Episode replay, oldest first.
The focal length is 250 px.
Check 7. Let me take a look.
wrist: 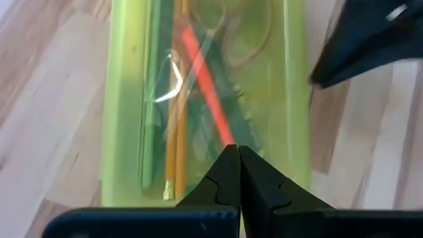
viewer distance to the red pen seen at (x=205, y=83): 0.212 meters.
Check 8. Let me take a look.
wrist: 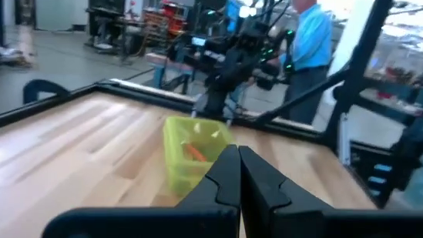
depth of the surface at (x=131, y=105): 0.717 meters.
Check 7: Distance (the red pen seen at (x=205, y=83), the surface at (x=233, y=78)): 0.026 meters.
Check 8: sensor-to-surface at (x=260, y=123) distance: 0.754 meters.
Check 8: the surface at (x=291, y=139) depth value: 0.733 meters.
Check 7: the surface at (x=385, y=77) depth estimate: 0.276 meters.
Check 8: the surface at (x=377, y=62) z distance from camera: 0.841 meters.
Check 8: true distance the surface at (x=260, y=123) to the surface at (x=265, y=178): 0.692 meters.
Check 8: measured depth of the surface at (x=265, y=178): 0.074 meters.
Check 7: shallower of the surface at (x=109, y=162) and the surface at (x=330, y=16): The surface at (x=109, y=162).
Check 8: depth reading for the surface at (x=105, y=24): 4.786 meters.
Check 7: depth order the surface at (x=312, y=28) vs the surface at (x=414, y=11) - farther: The surface at (x=312, y=28).
